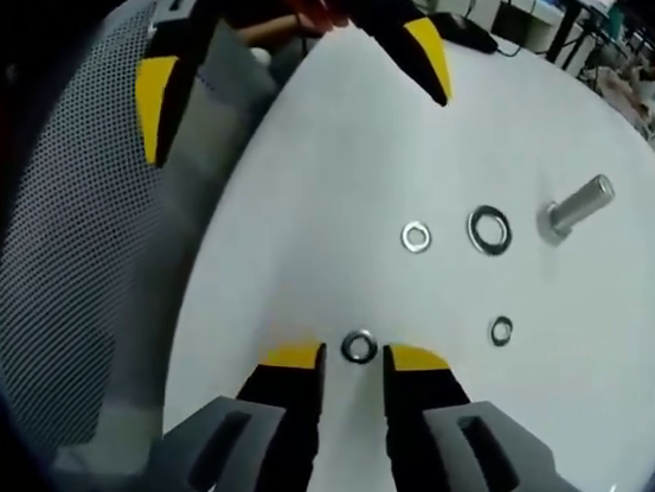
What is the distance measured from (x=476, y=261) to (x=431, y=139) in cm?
9.7

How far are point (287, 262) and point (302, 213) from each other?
32mm

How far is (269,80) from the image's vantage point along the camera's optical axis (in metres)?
0.195

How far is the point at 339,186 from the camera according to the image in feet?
0.527

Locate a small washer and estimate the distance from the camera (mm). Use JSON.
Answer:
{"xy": [358, 346], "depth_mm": 130}

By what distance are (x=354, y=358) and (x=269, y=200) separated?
0.111 m

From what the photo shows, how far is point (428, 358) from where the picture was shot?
0.271ft

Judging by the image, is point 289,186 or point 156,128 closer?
point 156,128

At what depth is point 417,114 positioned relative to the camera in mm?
177

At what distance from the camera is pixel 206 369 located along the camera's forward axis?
13.2 centimetres

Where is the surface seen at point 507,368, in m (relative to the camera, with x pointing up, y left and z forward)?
(-0.079, -0.111, 0.114)

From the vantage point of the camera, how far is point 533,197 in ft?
0.478

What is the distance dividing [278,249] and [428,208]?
9.7 centimetres

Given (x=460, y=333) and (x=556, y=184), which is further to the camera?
(x=556, y=184)

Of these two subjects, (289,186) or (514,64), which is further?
(514,64)

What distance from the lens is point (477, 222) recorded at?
0.473 feet

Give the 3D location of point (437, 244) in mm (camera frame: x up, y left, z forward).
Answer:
(0, -67, 143)

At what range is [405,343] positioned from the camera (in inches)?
5.03
